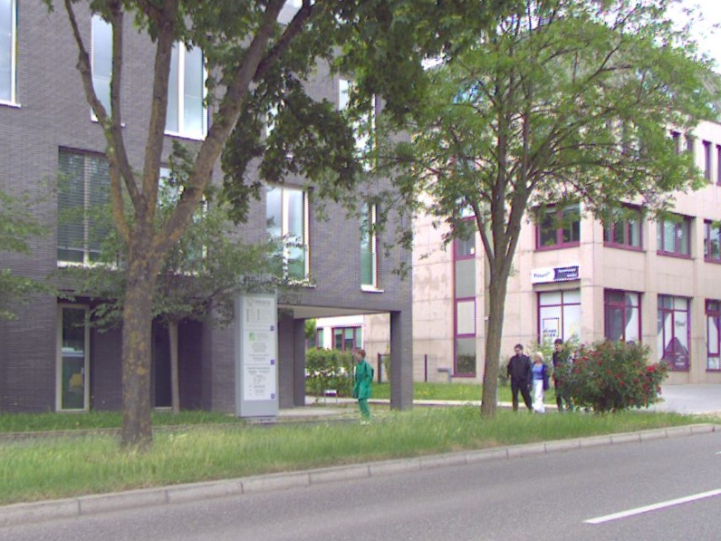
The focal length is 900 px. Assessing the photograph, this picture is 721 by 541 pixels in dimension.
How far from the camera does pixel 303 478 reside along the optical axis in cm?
979

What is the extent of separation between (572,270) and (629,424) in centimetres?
2042

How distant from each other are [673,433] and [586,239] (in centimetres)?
1965

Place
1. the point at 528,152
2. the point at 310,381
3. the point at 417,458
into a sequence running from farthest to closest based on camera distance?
the point at 310,381 → the point at 528,152 → the point at 417,458

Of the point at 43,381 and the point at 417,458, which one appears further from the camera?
the point at 43,381

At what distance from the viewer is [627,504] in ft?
29.5

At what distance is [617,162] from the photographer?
1720 cm

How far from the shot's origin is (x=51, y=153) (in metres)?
20.1

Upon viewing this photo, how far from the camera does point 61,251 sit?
22.7 meters

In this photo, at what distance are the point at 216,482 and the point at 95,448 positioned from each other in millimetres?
2355

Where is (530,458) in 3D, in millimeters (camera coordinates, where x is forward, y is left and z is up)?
(12606, -2246, -2452)

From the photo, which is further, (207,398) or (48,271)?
(207,398)

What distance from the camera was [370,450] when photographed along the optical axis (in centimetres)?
1119

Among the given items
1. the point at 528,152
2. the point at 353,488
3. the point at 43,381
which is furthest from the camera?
the point at 43,381

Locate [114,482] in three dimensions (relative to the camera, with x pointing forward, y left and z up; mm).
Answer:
(8332, 2360, -1961)

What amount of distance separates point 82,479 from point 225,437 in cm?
388

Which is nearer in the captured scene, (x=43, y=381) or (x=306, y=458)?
(x=306, y=458)

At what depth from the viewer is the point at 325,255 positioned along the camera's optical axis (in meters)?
25.8

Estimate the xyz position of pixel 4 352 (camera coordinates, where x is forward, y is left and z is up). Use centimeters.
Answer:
(1889, 786, -171)

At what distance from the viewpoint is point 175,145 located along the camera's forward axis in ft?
35.2

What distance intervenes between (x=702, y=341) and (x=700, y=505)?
3297cm

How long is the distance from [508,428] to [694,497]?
4.22 m

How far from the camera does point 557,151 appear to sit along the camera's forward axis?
17102 mm
